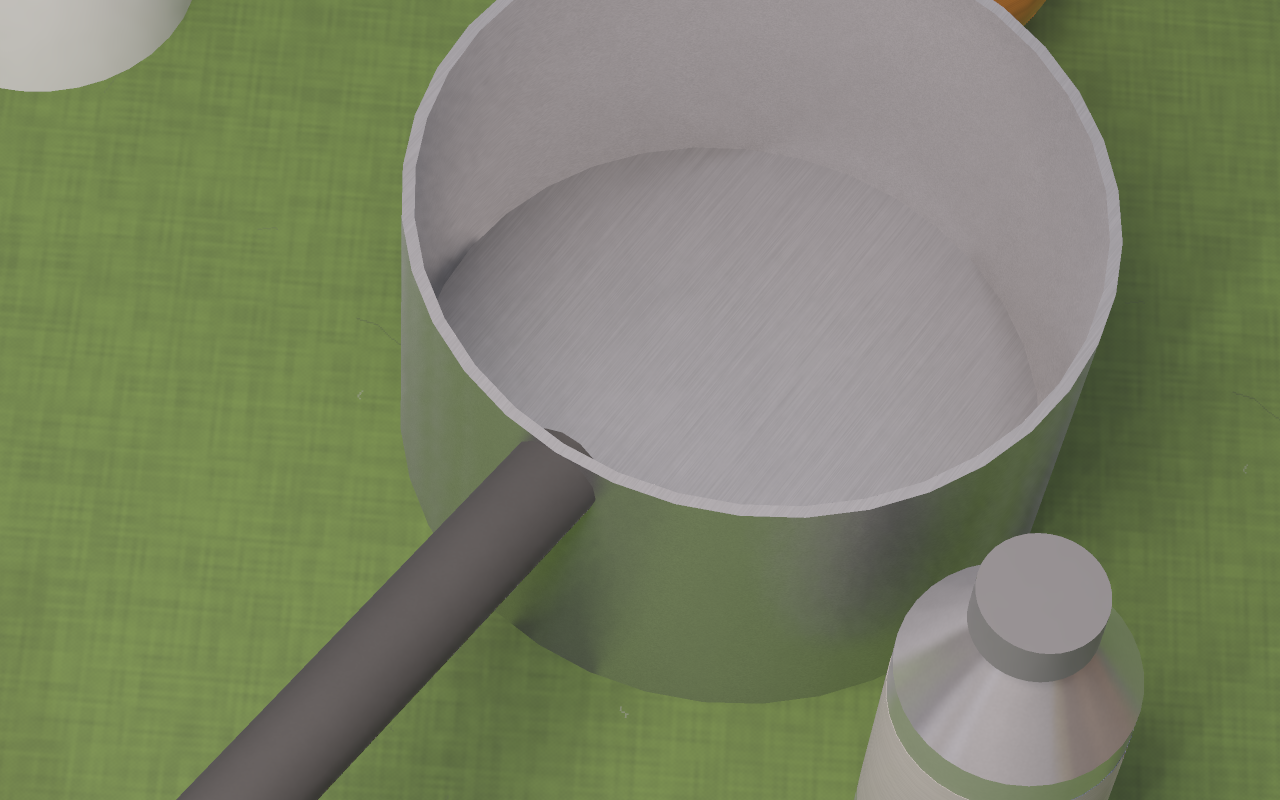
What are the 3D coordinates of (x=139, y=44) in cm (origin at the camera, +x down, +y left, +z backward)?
(-9.3, 13.1, -114.7)

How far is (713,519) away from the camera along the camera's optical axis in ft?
3.24

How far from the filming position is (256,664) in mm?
1063

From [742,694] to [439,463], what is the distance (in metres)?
0.09

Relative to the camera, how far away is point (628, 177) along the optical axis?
3.743 ft

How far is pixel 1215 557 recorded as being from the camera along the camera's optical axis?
109.9cm

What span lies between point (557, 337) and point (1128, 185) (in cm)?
16.1

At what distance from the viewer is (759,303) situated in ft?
3.69

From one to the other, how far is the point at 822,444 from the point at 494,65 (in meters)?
0.13

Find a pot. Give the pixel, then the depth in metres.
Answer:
(716,347), 1.115 metres

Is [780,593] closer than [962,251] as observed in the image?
Yes

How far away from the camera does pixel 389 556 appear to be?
108.1cm

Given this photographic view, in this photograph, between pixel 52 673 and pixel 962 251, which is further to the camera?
pixel 962 251

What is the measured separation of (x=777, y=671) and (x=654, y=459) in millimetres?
73

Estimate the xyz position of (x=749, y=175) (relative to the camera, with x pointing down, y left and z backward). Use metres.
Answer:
(-0.059, -0.029, -1.144)

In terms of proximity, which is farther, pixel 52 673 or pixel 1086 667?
pixel 52 673

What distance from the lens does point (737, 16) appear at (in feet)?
3.61

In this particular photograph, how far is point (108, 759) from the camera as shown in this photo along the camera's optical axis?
1046 mm
